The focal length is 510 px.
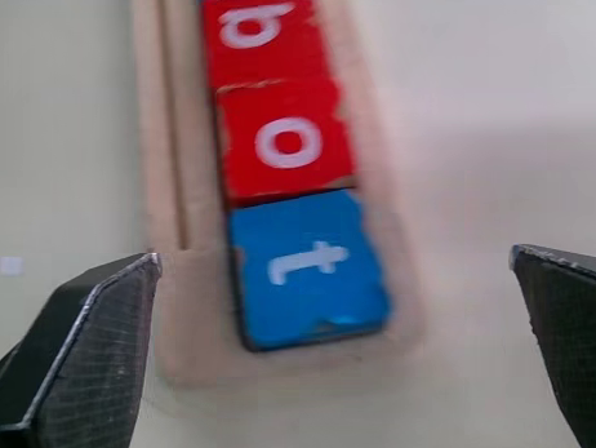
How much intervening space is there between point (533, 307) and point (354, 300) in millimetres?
36

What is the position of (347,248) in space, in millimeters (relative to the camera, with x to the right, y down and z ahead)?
(11, 6, 115)

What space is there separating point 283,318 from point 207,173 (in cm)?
4.2

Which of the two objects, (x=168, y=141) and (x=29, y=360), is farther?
(x=168, y=141)

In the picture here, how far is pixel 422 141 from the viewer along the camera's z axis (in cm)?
13.4

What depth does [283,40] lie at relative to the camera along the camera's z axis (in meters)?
0.136

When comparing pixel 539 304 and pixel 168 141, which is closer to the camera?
pixel 539 304

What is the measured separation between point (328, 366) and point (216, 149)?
6.0cm

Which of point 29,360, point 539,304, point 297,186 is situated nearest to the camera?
point 29,360

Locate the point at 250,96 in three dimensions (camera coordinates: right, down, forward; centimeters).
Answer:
(-1.2, -3.2, 12.8)

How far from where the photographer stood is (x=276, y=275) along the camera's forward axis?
0.113 m

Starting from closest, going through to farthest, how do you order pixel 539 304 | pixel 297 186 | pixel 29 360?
pixel 29 360, pixel 539 304, pixel 297 186

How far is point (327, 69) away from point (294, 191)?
1.45 inches

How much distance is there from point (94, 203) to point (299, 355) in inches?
2.56

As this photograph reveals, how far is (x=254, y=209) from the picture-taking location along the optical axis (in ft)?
0.386

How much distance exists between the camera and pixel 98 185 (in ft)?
0.431

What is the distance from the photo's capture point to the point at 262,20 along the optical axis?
0.138 meters

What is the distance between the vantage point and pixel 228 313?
115 millimetres

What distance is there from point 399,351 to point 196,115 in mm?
78

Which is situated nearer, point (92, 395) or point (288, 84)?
point (92, 395)

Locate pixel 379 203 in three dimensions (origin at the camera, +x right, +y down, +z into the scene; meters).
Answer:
(0.020, -0.005, 0.123)

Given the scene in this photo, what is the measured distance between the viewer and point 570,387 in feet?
0.270

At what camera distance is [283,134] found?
0.405 feet
